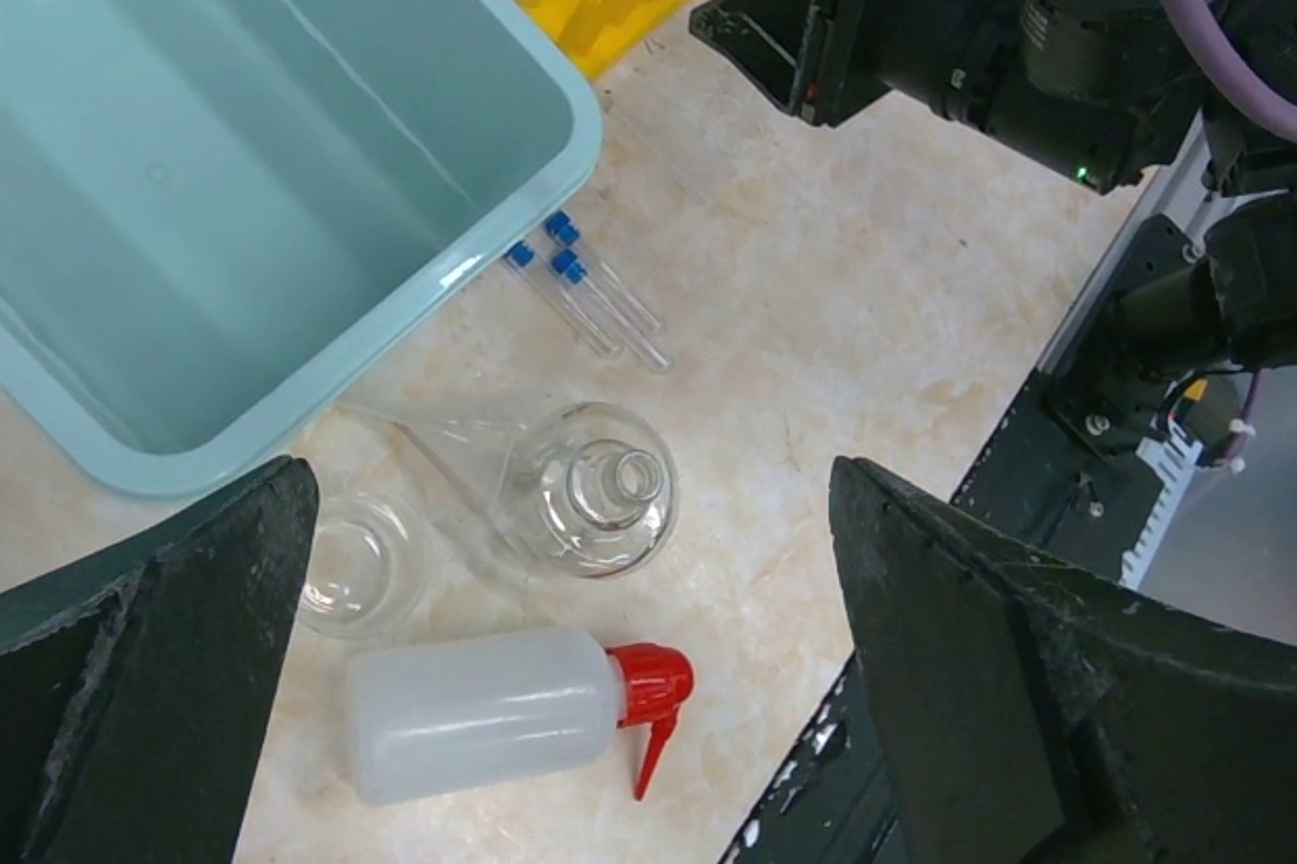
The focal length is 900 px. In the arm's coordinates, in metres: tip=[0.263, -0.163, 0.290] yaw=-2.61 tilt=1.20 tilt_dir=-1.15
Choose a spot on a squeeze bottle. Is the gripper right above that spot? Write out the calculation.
Squeeze bottle: at (490, 708)
Going straight down, the gripper lands at: (397, 589)
Offset right in the picture ≈ 0.034 m
Offset up in the picture ≈ -0.049 m
Picture right, in the arm's axes = (cos(yaw), sin(yaw)) = (cos(-2.61), sin(-2.61)) = (-0.862, -0.507)
Picture up, in the arm's axes = (-sin(yaw), cos(yaw)) = (0.507, -0.862)
Move = offset right × picture right + offset up × picture up = 0.034 × (-0.862, -0.507) + (-0.049) × (0.507, -0.862) = (-0.054, 0.025) m
New position = tip + move = (0.263, -0.163) + (-0.054, 0.025) = (0.209, -0.138) m
Distance to move = √((-0.054)² + 0.025²) = 0.060 m
Lined up (within 0.02 m)? 0.060 ≥ 0.02, so no
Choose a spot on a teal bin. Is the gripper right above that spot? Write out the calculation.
Teal bin: at (165, 94)
Going straight down, the gripper lands at: (397, 589)
Offset right in the picture ≈ -0.125 m
Offset up in the picture ≈ 0.223 m
Picture right, in the arm's axes = (cos(yaw), sin(yaw)) = (cos(-2.61), sin(-2.61)) = (-0.862, -0.507)
Picture up, in the arm's axes = (-sin(yaw), cos(yaw)) = (0.507, -0.862)
Move = offset right × picture right + offset up × picture up = -0.125 × (-0.862, -0.507) + 0.223 × (0.507, -0.862) = (0.221, -0.129) m
New position = tip + move = (0.263, -0.163) + (0.221, -0.129) = (0.484, -0.292) m
Distance to move = √(0.221² + (-0.129)²) = 0.256 m
Lined up (within 0.02 m)? 0.256 ≥ 0.02, so no
